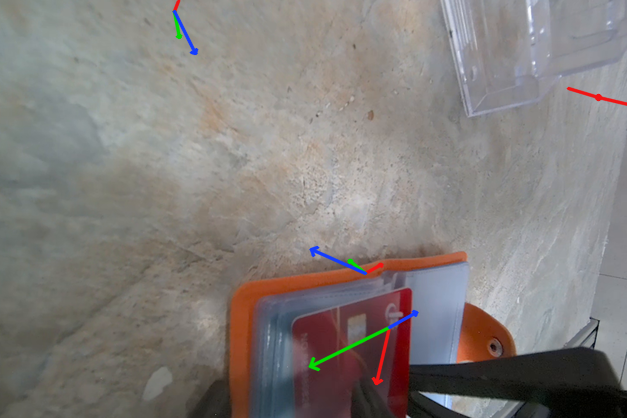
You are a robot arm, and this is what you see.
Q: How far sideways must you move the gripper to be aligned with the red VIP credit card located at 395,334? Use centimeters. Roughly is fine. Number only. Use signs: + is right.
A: 4
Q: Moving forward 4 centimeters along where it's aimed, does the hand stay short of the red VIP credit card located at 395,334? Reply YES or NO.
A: NO
